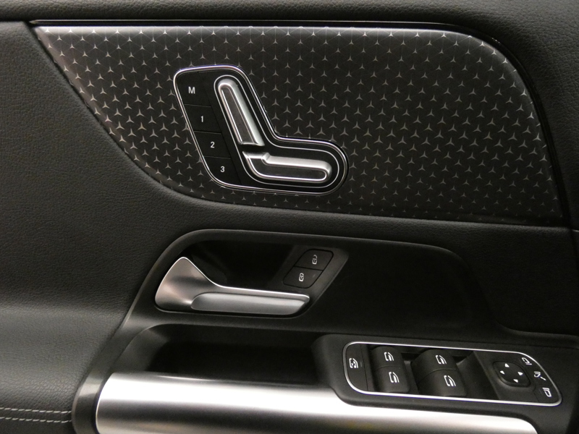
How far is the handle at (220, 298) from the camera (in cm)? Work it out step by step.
Edge pixels: (157, 288), (309, 296)
Actual span ≈ 11.9 cm
Span in the image = √((309 − 157)² + (296 − 288)²) = 152 px
Focal length ≈ 330 px
Depth = focal length × actual span ÷ span in the image = 330 × 11.9 ÷ 152 = 25.8 cm
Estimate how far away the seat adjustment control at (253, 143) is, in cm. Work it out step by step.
Edge pixels: (176, 74), (328, 193)
Actual span ≈ 13.4 cm
Span in the image = √((328 − 176)² + (193 − 74)²) = 193 px
Depth = focal length × actual span ÷ span in the image = 330 × 13.4 ÷ 193 = 22.9 cm
